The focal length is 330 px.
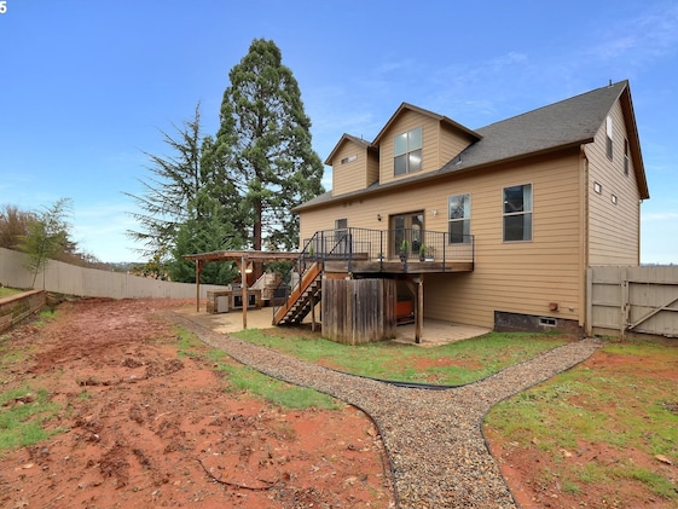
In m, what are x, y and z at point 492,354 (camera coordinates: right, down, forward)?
(3.26, 2.13, 6.92)

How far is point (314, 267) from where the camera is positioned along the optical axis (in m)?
9.73

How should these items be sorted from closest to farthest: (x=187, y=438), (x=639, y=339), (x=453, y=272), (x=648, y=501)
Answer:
(x=648, y=501), (x=187, y=438), (x=639, y=339), (x=453, y=272)

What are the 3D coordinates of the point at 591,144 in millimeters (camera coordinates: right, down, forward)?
(6660, -2902, 8597)

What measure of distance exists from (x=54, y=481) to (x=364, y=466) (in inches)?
104

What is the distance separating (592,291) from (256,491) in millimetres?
9125

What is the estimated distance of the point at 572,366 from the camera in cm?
595

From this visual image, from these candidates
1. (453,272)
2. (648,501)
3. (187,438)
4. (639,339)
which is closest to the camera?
(648,501)

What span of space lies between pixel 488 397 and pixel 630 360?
12.9 ft

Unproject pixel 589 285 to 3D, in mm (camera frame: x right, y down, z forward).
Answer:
(6338, 795, 8254)

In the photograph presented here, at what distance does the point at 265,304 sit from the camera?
16129 mm

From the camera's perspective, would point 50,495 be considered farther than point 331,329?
No

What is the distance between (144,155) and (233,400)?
24.3m

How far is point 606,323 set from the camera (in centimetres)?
812

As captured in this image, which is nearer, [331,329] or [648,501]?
[648,501]

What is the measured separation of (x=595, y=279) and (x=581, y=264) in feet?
1.60

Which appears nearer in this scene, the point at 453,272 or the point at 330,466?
the point at 330,466

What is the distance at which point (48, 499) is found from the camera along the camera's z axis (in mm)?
2527

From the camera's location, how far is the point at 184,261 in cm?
2048

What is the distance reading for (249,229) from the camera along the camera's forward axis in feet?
73.8

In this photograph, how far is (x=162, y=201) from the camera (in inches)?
935

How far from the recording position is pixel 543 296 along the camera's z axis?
8.94 meters

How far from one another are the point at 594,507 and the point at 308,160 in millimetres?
22146
